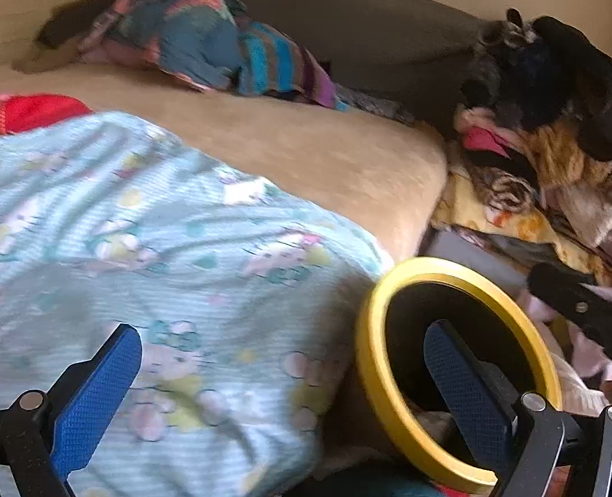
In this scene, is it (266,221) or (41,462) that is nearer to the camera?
(41,462)

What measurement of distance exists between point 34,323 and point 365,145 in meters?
0.875

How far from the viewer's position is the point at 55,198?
0.350 metres

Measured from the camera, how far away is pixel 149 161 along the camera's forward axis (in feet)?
1.546

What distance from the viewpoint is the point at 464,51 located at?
1258mm

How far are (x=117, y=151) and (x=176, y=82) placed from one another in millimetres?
769

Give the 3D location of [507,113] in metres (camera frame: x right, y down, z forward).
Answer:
(0.623, -0.398, 0.875)

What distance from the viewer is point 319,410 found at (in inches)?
11.34

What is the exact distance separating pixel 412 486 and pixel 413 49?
5.348 feet

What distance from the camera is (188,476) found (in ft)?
0.623

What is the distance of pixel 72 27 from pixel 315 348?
1622 mm

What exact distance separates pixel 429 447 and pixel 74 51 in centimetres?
175.7

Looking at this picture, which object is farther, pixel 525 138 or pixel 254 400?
pixel 525 138

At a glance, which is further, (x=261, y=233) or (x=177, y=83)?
(x=177, y=83)

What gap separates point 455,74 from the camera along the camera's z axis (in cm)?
131.1

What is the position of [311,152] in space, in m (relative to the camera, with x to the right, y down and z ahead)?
(0.015, -0.215, 0.768)

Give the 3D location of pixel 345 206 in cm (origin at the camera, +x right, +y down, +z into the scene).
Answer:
(6.8, -7.1, 58.5)

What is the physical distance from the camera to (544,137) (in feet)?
2.679

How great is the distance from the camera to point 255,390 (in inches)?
9.88

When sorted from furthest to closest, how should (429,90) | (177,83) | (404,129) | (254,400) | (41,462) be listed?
(429,90), (404,129), (177,83), (254,400), (41,462)

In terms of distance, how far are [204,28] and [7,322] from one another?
1035 mm

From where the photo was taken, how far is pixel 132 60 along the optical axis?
1148mm

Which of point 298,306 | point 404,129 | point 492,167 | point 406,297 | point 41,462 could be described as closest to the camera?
point 41,462
